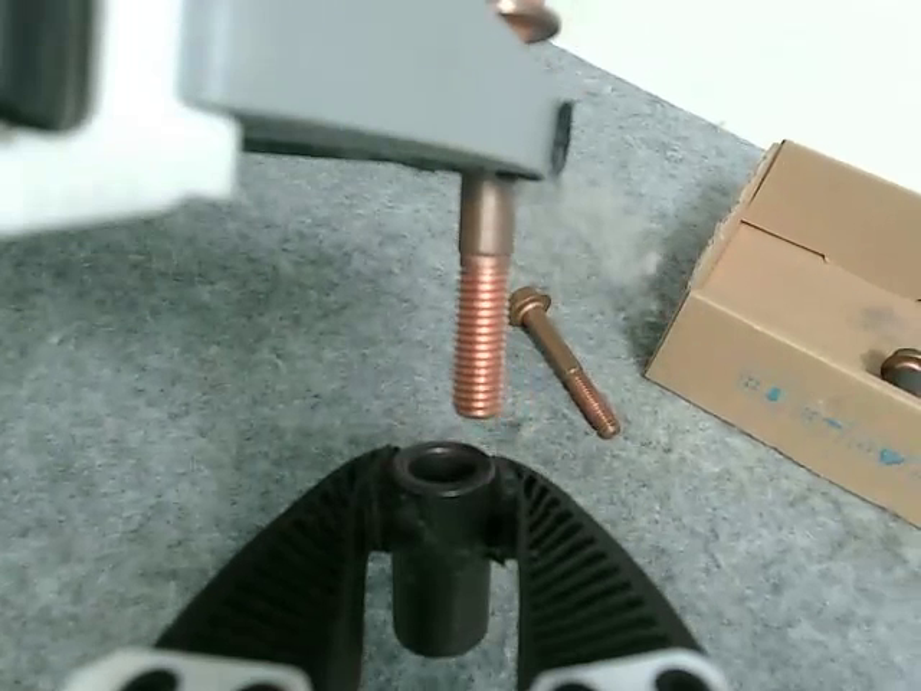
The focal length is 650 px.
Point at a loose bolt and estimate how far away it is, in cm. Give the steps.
Pixel: (564, 362)
Edges: (517, 289), (599, 435)
Size in pixels = sqrt((599 - 517)^2 + (435 - 289)^2) = 167 px
Real size: about 7.2 cm
Depth = focal length * real size / size in pixels = 650 * 7.2 / 167 = 28.0 cm
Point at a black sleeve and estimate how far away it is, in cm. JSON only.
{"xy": [439, 553], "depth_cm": 10.9}
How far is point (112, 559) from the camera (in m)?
0.196
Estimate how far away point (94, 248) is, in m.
0.282
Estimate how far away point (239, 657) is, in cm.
7.7
